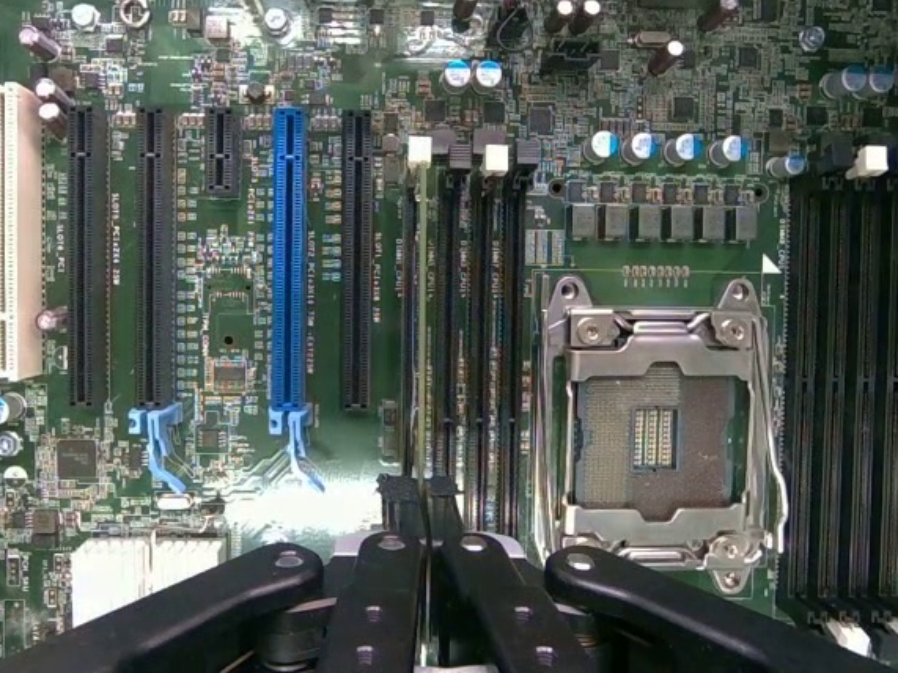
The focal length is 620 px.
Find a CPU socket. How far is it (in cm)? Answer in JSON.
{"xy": [655, 422], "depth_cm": 19.6}
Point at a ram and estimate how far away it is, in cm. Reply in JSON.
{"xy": [423, 327], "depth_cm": 19.0}
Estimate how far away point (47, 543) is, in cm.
19.2
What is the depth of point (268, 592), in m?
0.09
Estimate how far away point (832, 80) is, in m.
0.20
